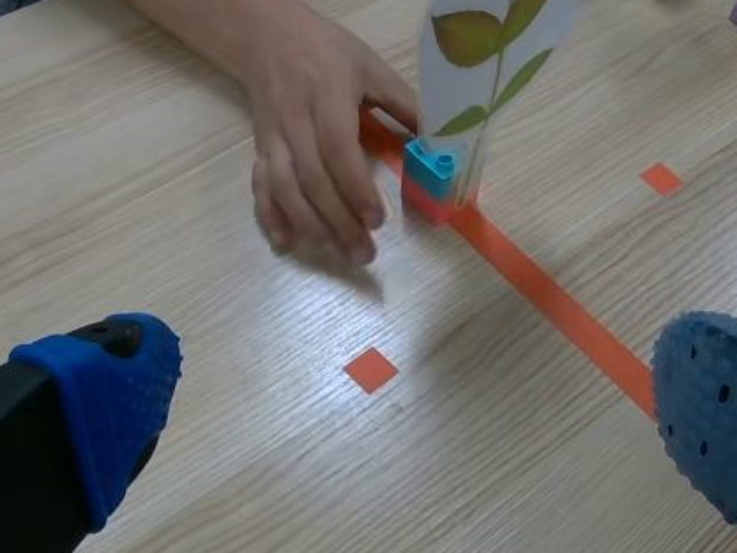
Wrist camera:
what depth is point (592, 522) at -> ~0.303 meters
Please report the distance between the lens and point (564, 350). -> ~0.352 meters
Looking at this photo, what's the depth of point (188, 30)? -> ~0.449 meters
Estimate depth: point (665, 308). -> ~0.366 meters
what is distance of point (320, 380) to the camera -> ~0.341 meters
